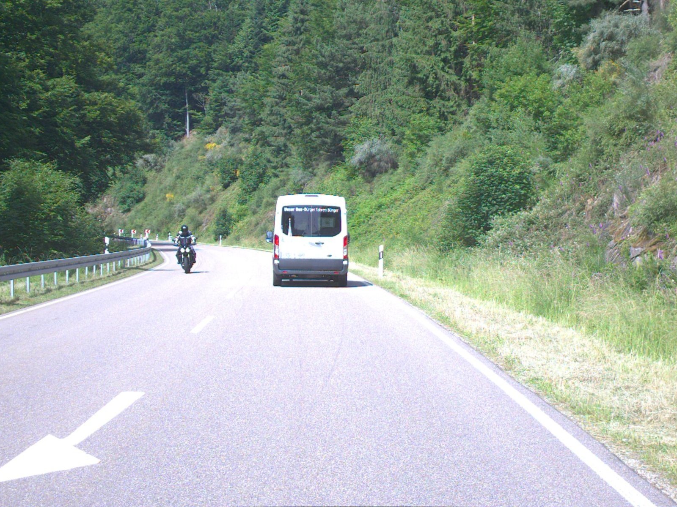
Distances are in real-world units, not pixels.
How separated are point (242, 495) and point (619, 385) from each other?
609cm

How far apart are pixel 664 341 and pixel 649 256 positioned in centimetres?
1428

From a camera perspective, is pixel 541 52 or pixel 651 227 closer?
pixel 651 227

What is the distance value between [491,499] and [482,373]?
7.16 m

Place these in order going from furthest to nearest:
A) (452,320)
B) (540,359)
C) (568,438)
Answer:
1. (452,320)
2. (540,359)
3. (568,438)

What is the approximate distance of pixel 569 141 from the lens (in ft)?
175

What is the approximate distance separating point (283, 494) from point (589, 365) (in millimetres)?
8374

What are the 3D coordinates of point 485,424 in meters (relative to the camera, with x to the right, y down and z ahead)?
(1.17, 1.35, 11.48)

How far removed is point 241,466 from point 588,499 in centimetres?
233

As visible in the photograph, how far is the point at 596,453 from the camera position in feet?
32.9

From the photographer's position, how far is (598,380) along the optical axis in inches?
555

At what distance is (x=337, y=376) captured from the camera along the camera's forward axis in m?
15.1

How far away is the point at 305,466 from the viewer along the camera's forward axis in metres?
9.41

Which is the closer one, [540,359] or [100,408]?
[100,408]

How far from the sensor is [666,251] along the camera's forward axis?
30.9 m

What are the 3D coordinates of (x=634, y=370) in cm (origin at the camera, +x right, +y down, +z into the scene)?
(308, 121, 1504)

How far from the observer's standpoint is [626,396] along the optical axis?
12861mm

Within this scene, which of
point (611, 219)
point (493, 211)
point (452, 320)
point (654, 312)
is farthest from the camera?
point (493, 211)

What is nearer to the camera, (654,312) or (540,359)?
(540,359)

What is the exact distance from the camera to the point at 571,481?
8.86 metres

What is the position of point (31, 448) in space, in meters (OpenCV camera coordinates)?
(-2.13, 1.34, 10.09)

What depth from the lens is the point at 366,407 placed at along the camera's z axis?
12.5 meters

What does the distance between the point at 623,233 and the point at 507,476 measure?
28.0 m
